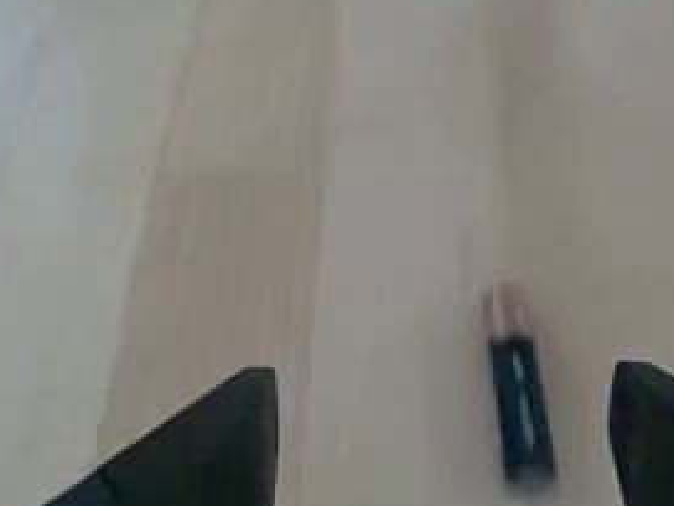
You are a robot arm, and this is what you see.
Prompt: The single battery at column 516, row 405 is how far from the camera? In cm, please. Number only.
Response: 16

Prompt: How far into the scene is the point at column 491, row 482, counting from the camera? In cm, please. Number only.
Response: 16

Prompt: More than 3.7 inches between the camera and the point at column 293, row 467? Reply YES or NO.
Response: YES

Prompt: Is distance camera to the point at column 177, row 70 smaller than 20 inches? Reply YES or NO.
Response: YES

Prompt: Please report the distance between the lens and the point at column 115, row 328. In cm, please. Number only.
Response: 20

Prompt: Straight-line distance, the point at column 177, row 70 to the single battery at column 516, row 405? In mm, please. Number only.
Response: 148

